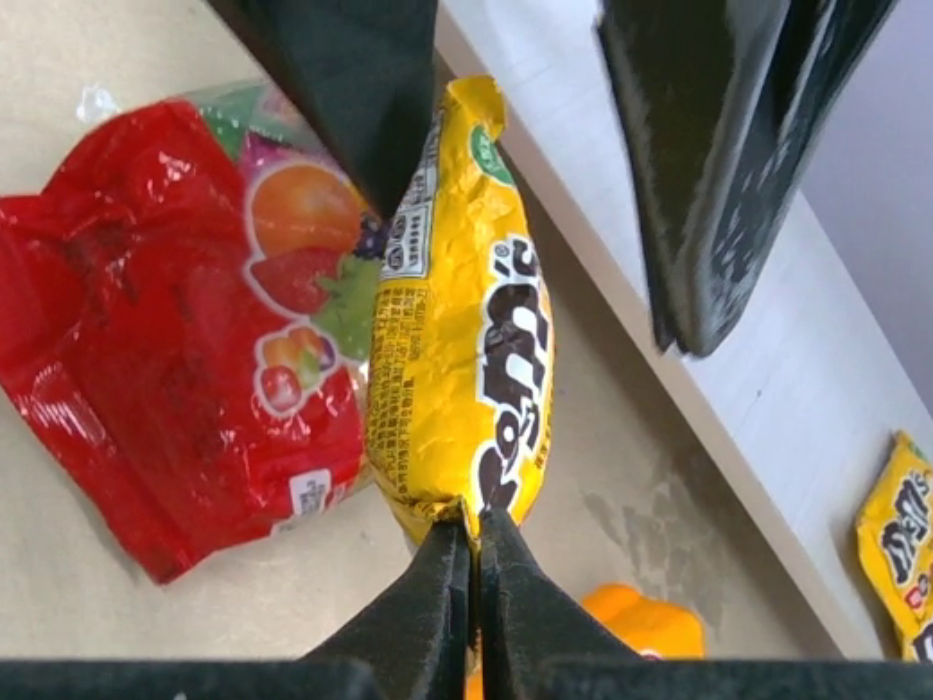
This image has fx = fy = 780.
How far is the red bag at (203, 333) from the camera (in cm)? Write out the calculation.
Actual size: about 12.7 cm
Edges: (99, 128), (296, 515)
Size in pixels = sqrt((296 - 99)^2 + (515 - 128)^2) = 434 px
Depth = focal length * actual size / size in pixels = 780 * 12.7 / 434 = 22.8 cm
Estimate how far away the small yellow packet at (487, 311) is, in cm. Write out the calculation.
Actual size: about 3.5 cm
Edges: (376, 307), (550, 314)
Size in pixels = sqrt((550 - 376)^2 + (314 - 307)^2) = 174 px
Depth = focal length * actual size / size in pixels = 780 * 3.5 / 174 = 15.7 cm
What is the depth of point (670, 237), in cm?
11.3
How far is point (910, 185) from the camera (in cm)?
59.0
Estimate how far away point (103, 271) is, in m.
0.240
